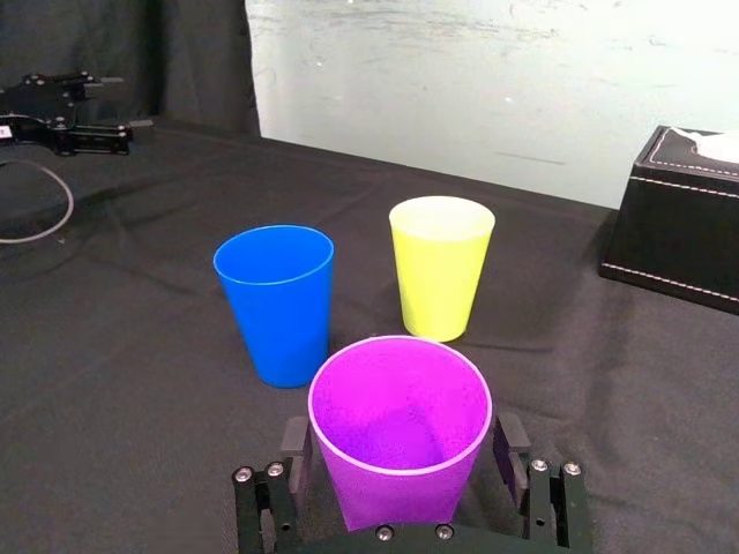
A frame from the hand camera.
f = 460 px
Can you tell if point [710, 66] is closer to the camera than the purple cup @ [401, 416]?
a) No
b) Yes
a
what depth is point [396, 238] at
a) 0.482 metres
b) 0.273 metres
b
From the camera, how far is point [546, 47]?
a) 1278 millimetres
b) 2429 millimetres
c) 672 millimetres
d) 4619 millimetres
c
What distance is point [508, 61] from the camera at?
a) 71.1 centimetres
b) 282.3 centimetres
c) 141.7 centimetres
a
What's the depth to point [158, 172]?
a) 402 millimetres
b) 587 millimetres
b
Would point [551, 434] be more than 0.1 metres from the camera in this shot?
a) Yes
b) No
a
